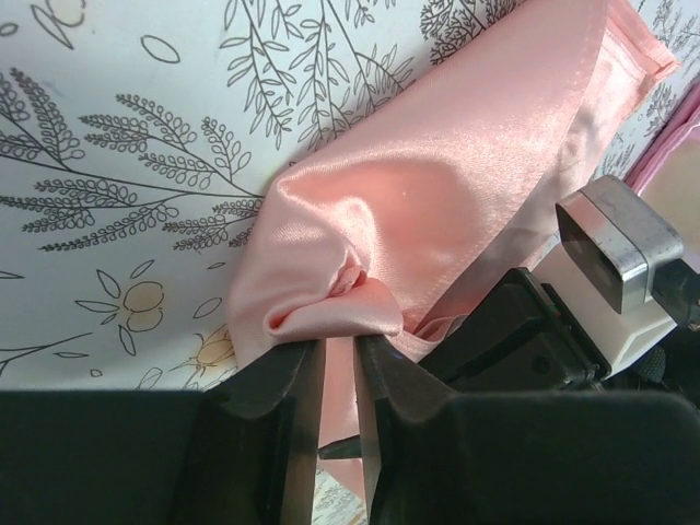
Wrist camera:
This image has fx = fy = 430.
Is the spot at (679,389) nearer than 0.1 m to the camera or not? no
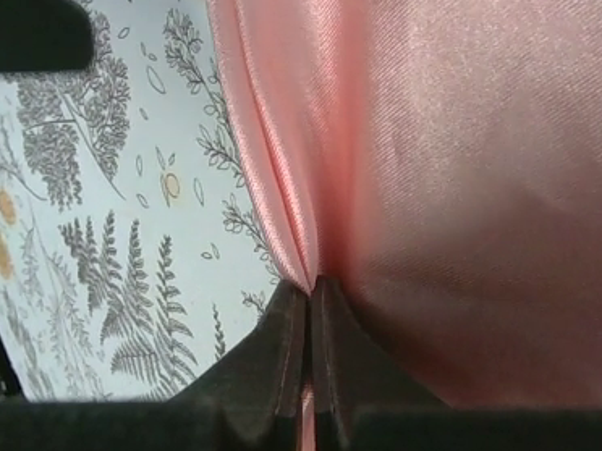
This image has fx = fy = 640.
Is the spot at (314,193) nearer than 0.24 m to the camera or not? yes
